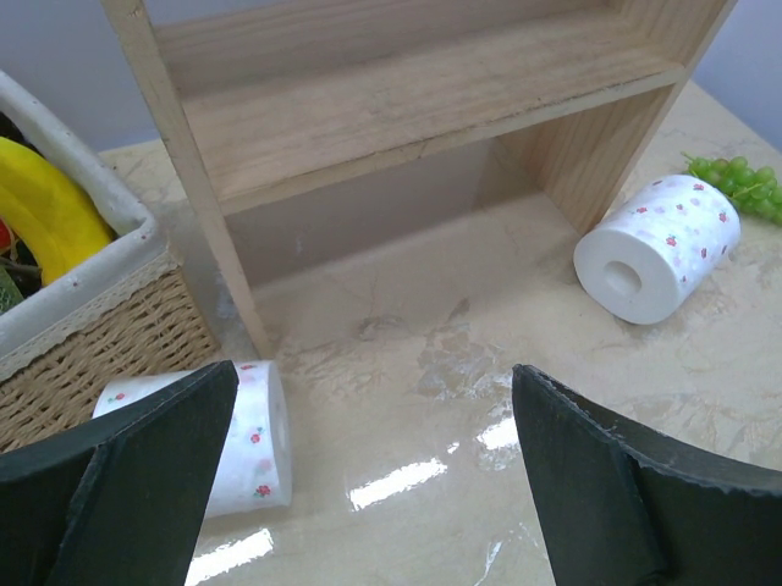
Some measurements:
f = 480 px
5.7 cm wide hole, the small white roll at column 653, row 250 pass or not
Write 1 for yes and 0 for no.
0
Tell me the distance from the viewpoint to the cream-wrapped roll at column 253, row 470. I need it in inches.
I'd estimate 12.3 in.
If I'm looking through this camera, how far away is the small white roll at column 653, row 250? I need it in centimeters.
Maybe 41.8 cm.
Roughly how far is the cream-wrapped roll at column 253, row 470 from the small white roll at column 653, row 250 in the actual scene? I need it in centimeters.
It's about 37.2 cm.
